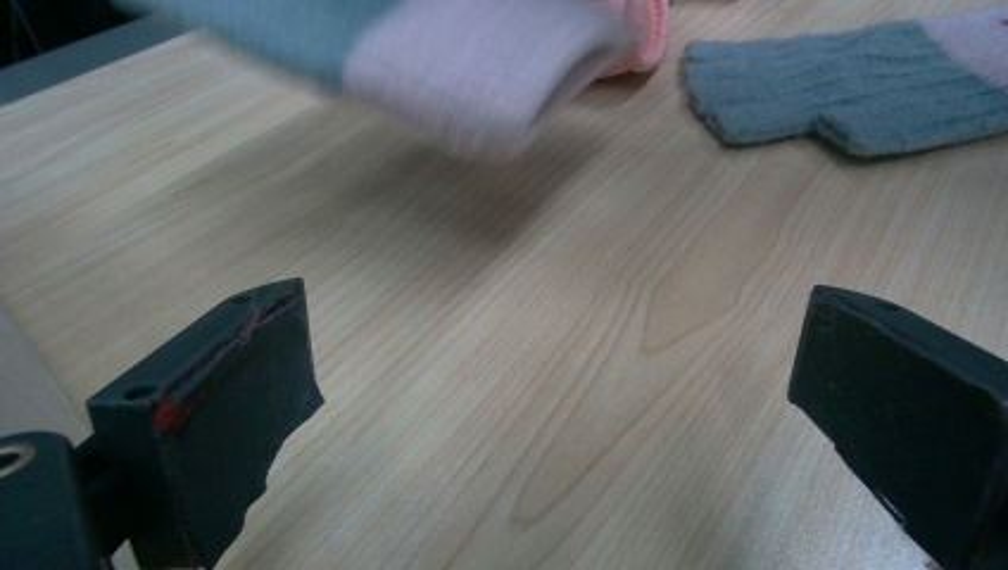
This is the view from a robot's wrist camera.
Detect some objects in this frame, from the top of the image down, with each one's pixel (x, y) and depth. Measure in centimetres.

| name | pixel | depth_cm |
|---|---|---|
| gray and pink sock | [481, 77] | 14.6 |
| gray and pink sock | [940, 81] | 20.7 |

